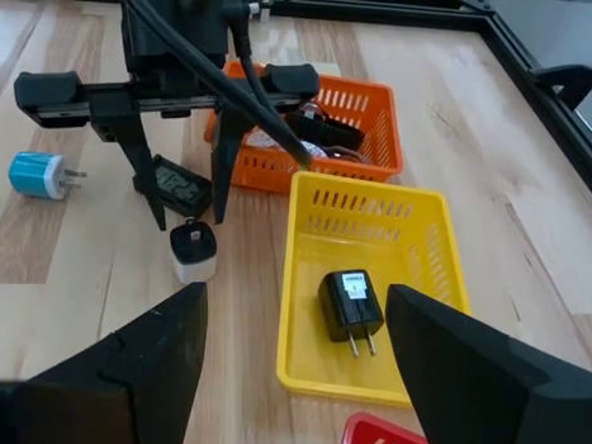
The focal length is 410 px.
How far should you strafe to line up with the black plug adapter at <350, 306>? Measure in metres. Roughly 0.05 m to the right for the black plug adapter at <350, 306>.
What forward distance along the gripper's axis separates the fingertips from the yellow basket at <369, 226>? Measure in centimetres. Approximately 21 cm.
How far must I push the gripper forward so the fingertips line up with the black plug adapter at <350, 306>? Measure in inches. Close to 5 in.
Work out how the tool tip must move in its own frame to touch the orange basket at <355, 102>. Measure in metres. Measured from the fingertips in the end effector's frame, the orange basket at <355, 102> lies 0.08 m to the right, 0.03 m up and 0.31 m forward.
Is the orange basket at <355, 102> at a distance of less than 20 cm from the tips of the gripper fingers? no
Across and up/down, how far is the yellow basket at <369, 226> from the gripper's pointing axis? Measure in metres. In the gripper frame, pointing the fingers straight at the yellow basket at <369, 226> calls for a shift of 0.08 m to the right and 0.06 m down.
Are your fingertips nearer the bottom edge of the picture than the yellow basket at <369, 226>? Yes.
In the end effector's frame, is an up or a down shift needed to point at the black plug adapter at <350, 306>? To aim directly at the black plug adapter at <350, 306>, the end effector must shift, in its own frame, down.
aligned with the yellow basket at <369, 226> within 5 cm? no
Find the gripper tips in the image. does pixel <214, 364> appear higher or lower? In the image, pixel <214, 364> appears lower than the gripper tips.
